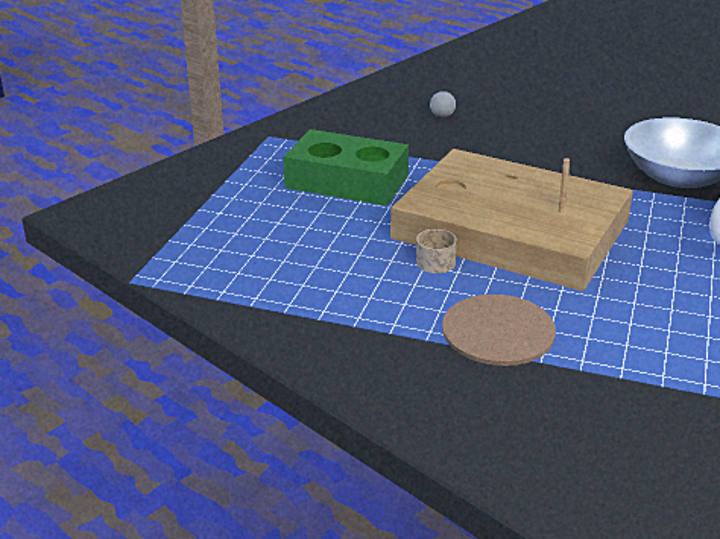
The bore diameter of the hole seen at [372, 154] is 3.2 cm.
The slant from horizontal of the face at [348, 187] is 90°.
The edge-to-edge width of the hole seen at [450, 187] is 2.8 cm.
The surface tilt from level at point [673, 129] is 62°.
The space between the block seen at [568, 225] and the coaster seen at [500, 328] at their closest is 3.9 cm.
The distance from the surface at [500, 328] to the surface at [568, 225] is 13.2 cm.
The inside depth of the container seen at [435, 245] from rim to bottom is 2.1 cm.
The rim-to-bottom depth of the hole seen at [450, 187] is 0.4 cm.
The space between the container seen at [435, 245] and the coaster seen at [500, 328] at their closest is 4.6 cm.
